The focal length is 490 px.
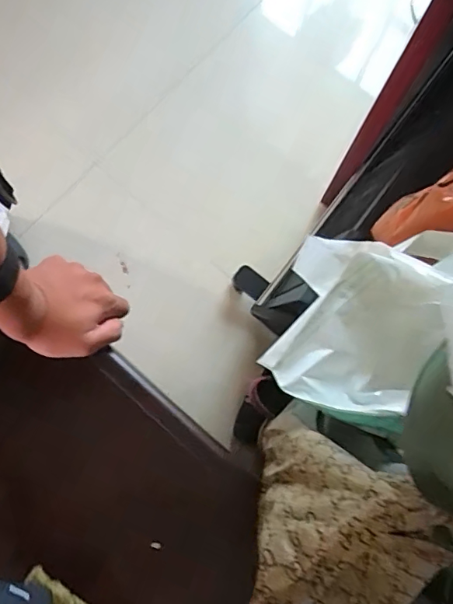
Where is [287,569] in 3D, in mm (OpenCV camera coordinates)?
(35, 154, 287)

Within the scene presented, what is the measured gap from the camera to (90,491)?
1.693ft

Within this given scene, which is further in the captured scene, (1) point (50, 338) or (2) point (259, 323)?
(2) point (259, 323)

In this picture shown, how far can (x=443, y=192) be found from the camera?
0.538 m

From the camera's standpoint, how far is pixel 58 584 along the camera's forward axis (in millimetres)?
394

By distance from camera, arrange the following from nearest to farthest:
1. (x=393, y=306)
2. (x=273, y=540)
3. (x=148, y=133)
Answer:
1. (x=273, y=540)
2. (x=393, y=306)
3. (x=148, y=133)

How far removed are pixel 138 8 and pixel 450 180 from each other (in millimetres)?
1516

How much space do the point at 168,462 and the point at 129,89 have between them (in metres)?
1.687

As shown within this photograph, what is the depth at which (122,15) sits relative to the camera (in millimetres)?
1677

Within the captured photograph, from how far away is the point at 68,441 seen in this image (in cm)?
52.1

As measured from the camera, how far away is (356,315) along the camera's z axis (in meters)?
0.401

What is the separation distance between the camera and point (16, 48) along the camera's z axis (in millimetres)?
1736

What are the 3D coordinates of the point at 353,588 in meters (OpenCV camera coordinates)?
(0.079, 0.180, 0.315)

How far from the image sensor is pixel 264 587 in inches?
11.52

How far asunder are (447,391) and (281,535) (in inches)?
5.33

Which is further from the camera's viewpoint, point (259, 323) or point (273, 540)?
point (259, 323)

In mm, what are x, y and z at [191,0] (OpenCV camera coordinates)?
(-117, -989, 1593)

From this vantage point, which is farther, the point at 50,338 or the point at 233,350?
the point at 233,350

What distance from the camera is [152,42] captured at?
1709 millimetres

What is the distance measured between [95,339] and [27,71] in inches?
68.49

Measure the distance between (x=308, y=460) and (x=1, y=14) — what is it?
1.925 metres

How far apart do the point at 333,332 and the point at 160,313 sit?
0.869 m

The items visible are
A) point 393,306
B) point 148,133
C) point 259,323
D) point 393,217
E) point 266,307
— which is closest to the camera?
point 393,306
